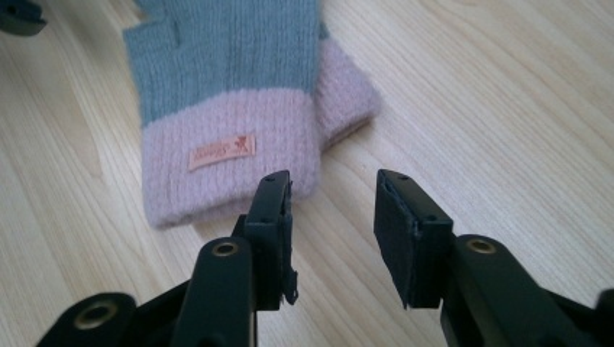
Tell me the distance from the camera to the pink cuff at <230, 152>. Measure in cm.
14.0 centimeters.
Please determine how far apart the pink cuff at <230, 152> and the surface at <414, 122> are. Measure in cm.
9.8 centimeters.
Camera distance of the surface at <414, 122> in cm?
16.9 centimeters.
